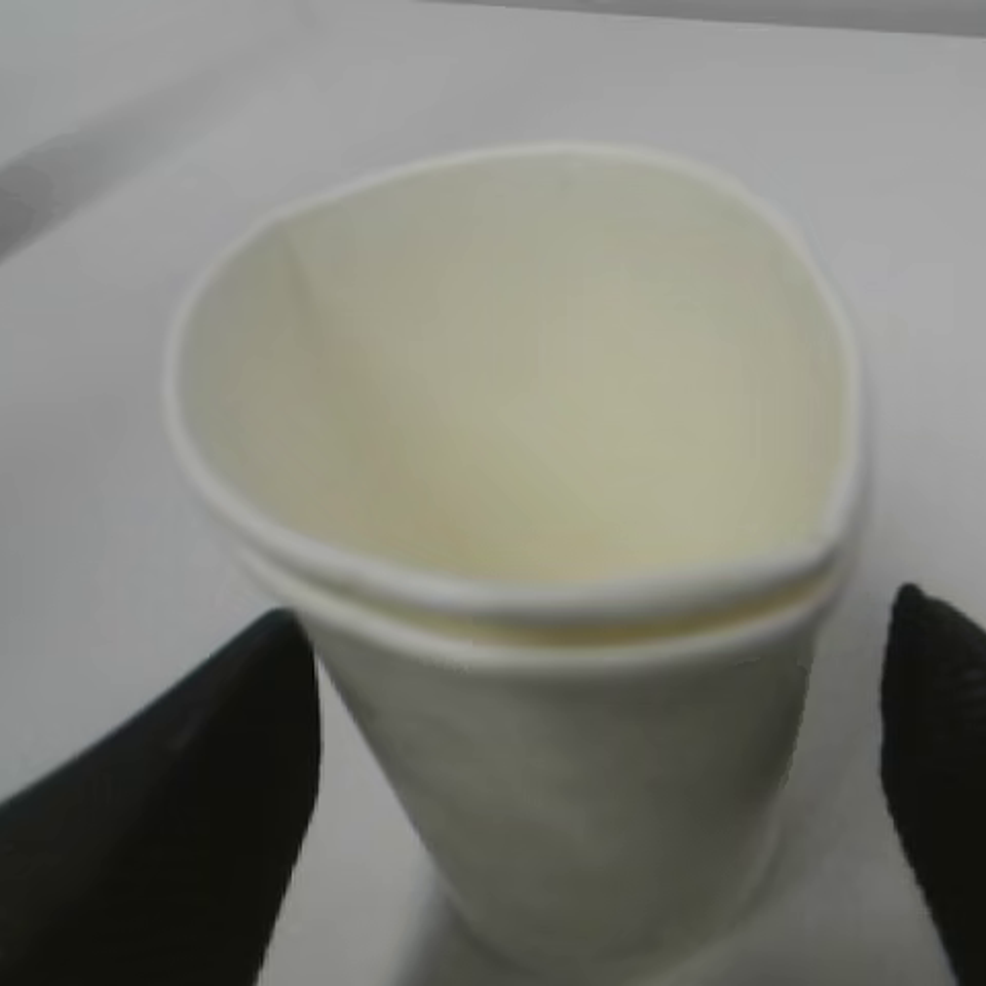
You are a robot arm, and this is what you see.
- Does the extended centerline of the gripper come within 2 inches of the cup?
- Yes
